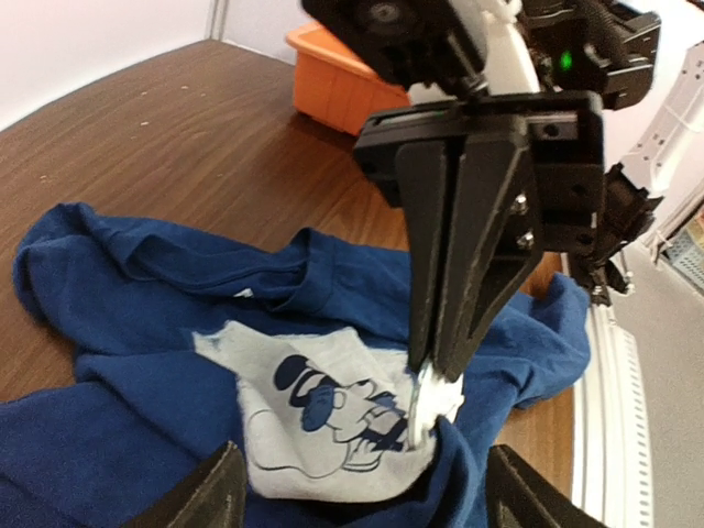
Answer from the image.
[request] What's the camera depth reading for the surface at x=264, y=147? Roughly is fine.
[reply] 391 millimeters
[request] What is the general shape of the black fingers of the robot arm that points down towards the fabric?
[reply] Long, narrow and straight
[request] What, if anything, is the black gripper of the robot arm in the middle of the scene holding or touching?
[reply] It is pinching the edge of the white printed area on the dark blue fabric.
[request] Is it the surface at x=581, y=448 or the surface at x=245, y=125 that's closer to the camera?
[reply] The surface at x=581, y=448
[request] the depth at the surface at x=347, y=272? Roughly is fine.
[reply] 280 millimeters
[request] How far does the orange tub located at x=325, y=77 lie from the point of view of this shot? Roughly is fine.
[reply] 391 millimeters
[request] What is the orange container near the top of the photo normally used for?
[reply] Storing or carrying items
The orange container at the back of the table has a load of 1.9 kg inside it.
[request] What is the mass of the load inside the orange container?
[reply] The load inside the orange container has a mass of 1.9 kg.
